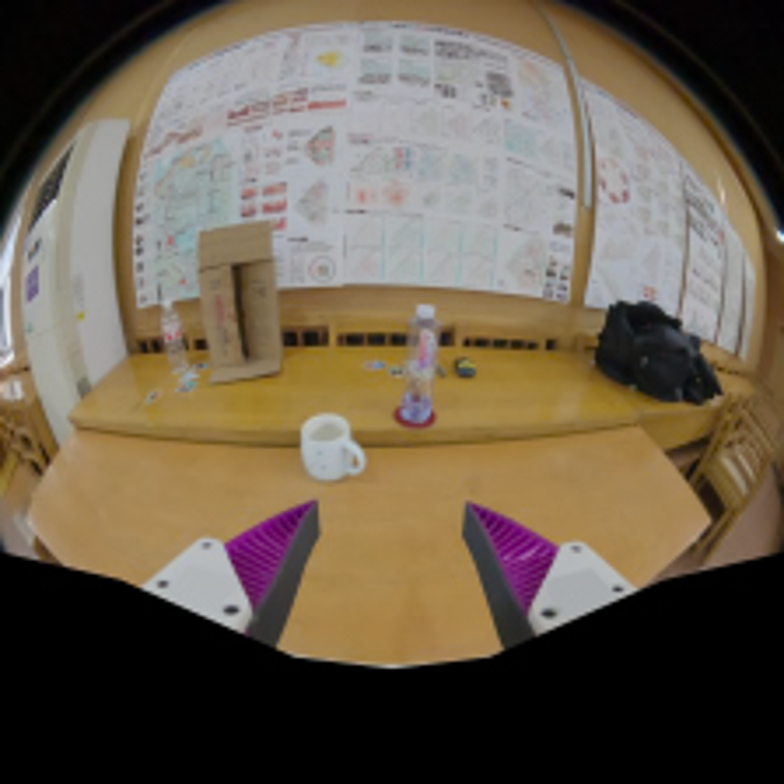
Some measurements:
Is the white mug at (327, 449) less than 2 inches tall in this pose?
no
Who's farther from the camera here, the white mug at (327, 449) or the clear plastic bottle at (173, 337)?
the clear plastic bottle
